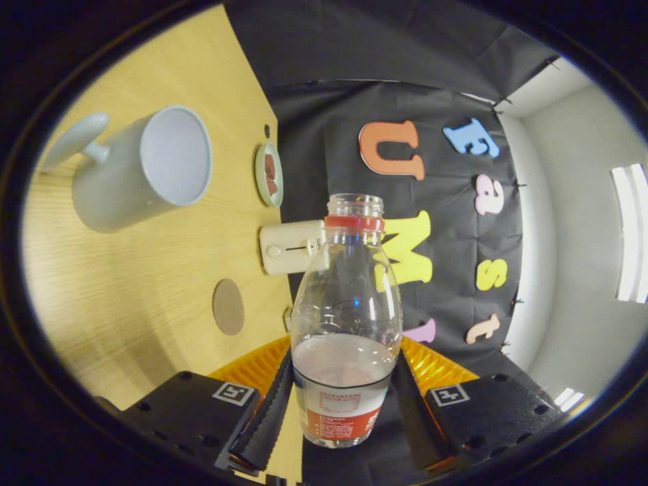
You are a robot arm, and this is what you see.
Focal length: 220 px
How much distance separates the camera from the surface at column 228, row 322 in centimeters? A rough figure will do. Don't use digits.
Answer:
thirty-two centimetres
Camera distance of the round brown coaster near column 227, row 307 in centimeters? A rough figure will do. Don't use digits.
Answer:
thirty-three centimetres
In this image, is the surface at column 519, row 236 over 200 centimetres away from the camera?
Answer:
no
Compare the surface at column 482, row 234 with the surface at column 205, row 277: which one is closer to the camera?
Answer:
the surface at column 205, row 277
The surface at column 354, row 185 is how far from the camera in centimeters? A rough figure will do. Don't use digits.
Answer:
eighty-four centimetres
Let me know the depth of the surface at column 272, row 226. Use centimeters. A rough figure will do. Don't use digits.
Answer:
fifty centimetres
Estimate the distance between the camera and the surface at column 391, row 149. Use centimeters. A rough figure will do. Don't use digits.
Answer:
eighty-four centimetres
